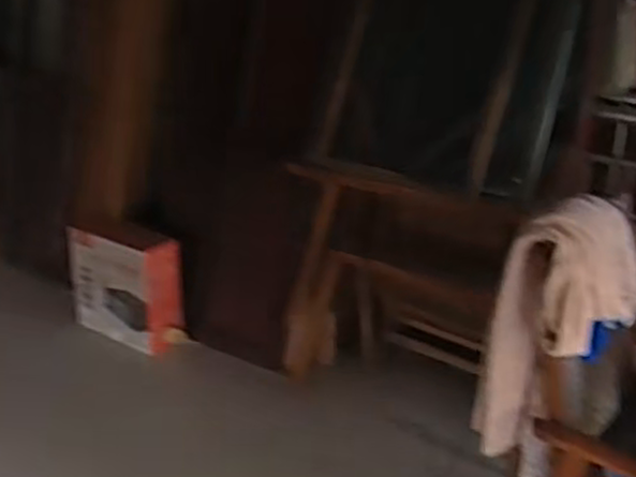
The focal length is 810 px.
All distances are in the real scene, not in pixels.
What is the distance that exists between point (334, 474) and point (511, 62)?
1.265 m

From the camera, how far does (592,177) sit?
2.504 metres

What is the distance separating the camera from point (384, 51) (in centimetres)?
258.3

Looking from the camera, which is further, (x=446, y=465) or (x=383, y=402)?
(x=383, y=402)

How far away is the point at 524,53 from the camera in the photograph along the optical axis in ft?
7.462

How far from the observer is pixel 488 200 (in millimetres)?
2323

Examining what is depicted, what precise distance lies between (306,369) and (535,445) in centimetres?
106.3

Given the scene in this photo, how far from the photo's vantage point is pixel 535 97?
7.595 feet

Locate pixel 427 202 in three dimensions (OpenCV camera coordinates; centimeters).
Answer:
(32.7, -10.9, 241.2)

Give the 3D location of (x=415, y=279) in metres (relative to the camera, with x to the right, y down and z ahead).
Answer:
(0.321, 0.134, 2.649)

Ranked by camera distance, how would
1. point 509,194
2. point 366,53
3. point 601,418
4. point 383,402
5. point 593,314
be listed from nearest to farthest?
point 593,314 → point 601,418 → point 509,194 → point 366,53 → point 383,402

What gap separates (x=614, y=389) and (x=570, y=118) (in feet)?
2.738

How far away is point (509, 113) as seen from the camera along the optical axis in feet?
7.593

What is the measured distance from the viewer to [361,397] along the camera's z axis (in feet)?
9.610

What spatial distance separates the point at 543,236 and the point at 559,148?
0.973 meters

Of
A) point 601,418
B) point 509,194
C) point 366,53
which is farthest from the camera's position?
point 366,53

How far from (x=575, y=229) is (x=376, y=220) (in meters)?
1.277

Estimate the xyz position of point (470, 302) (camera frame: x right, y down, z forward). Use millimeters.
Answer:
(472, 199, 2502)

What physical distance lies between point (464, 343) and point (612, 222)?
104.7 centimetres

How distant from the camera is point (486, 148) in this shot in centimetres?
234.4

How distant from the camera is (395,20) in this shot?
2583 mm

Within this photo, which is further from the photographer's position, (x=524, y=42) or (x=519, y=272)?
(x=524, y=42)

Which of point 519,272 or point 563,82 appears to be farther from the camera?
point 563,82
